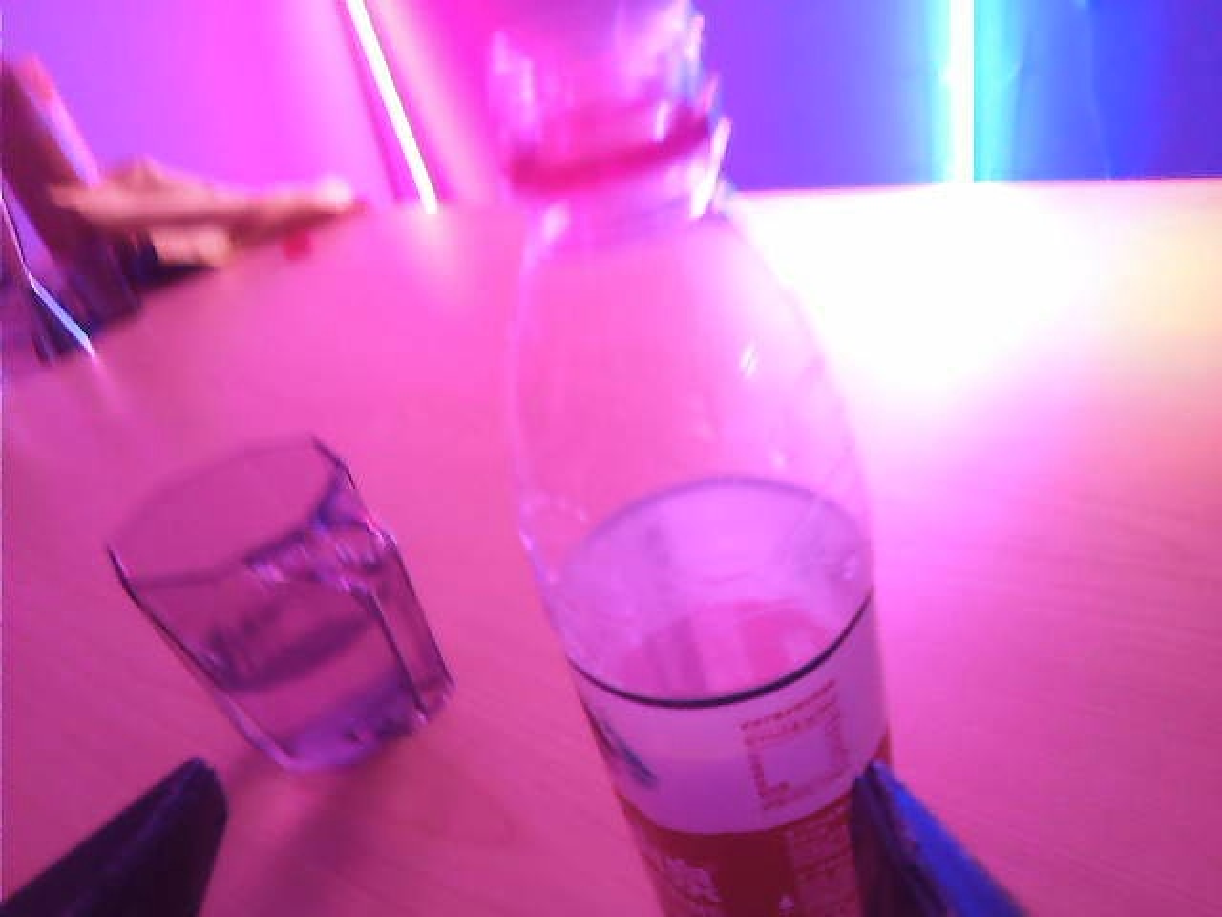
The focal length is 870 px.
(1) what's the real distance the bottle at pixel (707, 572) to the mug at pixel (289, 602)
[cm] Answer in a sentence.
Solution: distance from the bottle at pixel (707, 572) to the mug at pixel (289, 602) is roughly 17.9 centimetres
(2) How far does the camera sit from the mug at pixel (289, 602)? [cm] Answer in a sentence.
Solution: From the lens, the mug at pixel (289, 602) is about 27.7 centimetres away.
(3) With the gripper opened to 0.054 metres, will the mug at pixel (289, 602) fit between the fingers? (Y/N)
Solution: N.
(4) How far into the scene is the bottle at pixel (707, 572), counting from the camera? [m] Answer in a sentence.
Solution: In camera coordinates, the bottle at pixel (707, 572) has a depth of 0.148 metres.
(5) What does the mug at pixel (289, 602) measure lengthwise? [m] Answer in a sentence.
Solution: Based on the photo, the length of the mug at pixel (289, 602) is estimated at 0.124 metres.
